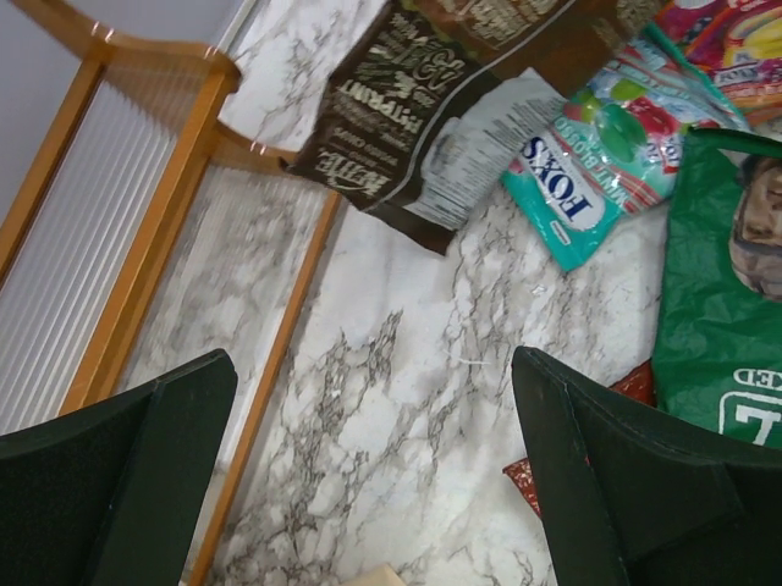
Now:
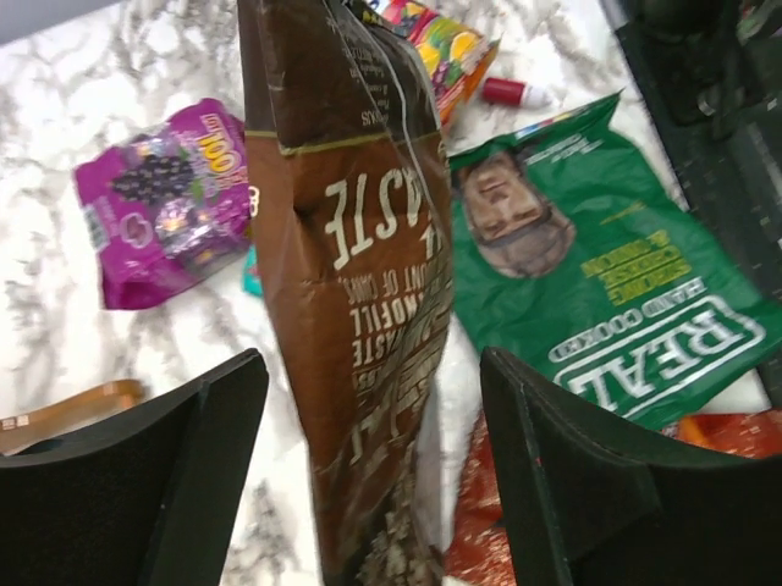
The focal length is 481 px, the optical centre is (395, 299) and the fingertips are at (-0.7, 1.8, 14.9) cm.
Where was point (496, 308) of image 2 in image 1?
[708, 302]
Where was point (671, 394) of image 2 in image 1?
out of view
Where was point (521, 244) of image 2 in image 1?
[775, 262]
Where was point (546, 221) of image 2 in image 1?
out of view
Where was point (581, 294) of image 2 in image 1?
out of view
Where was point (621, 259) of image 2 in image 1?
out of view
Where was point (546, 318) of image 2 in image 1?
[754, 340]
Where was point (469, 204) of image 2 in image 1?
[750, 196]
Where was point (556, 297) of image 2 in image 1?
[779, 328]
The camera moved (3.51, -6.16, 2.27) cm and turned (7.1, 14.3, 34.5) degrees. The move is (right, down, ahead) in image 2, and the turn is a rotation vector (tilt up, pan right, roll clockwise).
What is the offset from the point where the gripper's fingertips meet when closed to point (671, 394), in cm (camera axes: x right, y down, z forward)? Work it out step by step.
Same point in image 1: out of view, so can't triangulate
Estimated depth: about 31.4 cm
Right of the camera: about 18.2 cm
Down from the camera: about 6.3 cm
Offset = (right, down, depth) - fingertips = (18.2, 6.3, 31.4) - (-0.7, 1.8, 14.9) = (18.9, 4.5, 16.5) cm
If I closed now, would that point be between the fingertips? no
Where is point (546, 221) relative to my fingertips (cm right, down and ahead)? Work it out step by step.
Same point in image 1: out of view, so can't triangulate
Estimated depth: about 36.7 cm
Right of the camera = (x - centre x) * depth / focal length = (546 - 395) * 36.7 / 481 = 11.5 cm
Down from the camera = (y - centre y) * depth / focal length = (221 - 299) * 36.7 / 481 = -6.0 cm
Offset = (right, down, depth) - fingertips = (11.5, -6.0, 36.7) - (-0.7, 1.8, 14.9) = (12.2, -7.8, 21.8) cm
If I closed now, would that point be between the fingertips? no
